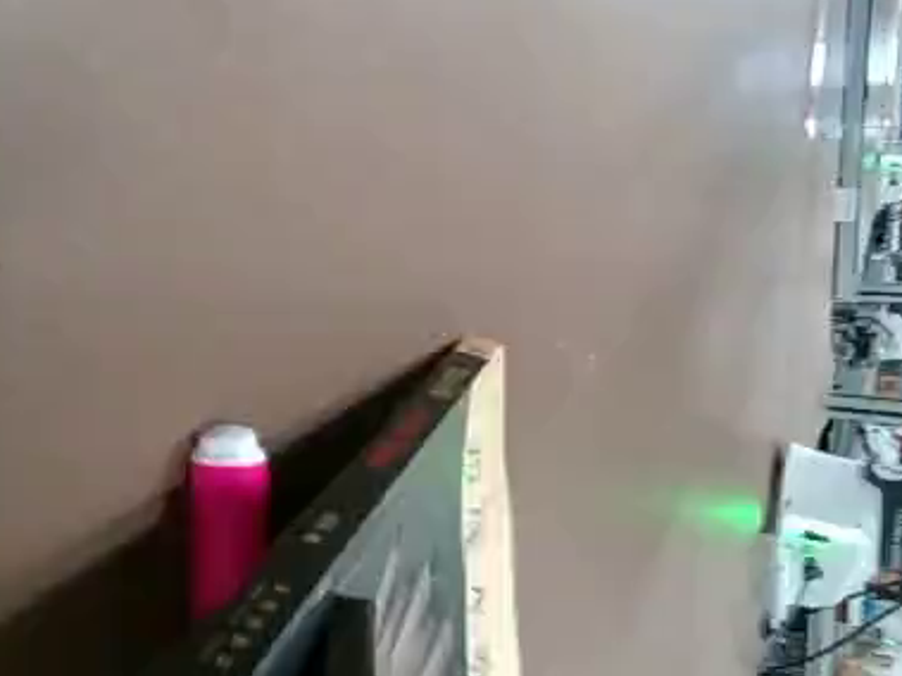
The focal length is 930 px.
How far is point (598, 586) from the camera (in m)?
0.46
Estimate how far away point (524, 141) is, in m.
0.34
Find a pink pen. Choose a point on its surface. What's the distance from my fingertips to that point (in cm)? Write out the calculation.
Where the fingertips would meet: pixel (283, 646), depth ≈ 15.6 cm
Pink pen: pixel (229, 465), depth ≈ 18.8 cm
Forward = object depth - fingertip depth = 18.8 - 15.6 = 3.2 cm
Right of the fingertips ≈ -1.3 cm
Down from the fingertips ≈ -2.7 cm
Distance = √(forward² + right² + down²) = √(3.2² + (-1.3)² + (-2.7)²) = 4.4 cm
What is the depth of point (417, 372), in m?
0.28
